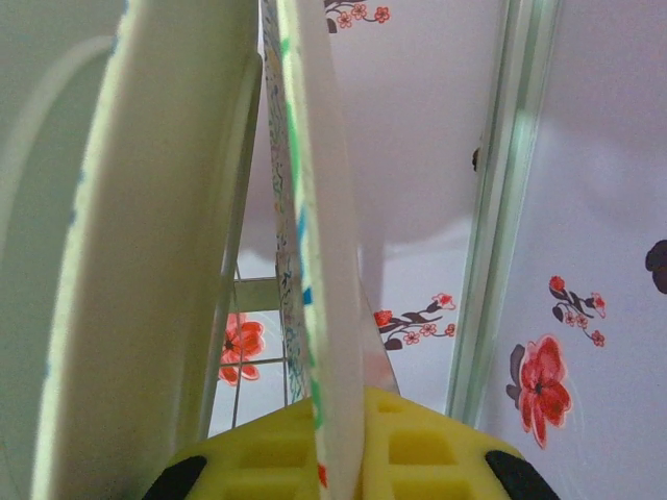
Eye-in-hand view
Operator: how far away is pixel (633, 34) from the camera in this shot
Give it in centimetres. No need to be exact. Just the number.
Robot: 26
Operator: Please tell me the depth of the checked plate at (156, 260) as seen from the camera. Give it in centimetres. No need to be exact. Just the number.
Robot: 6
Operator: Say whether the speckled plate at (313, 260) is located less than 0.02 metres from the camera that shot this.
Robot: No.
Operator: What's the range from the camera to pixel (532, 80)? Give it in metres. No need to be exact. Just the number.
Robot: 0.34
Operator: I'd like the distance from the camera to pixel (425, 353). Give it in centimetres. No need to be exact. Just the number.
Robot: 50
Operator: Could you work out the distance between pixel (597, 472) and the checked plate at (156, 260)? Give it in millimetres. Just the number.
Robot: 389
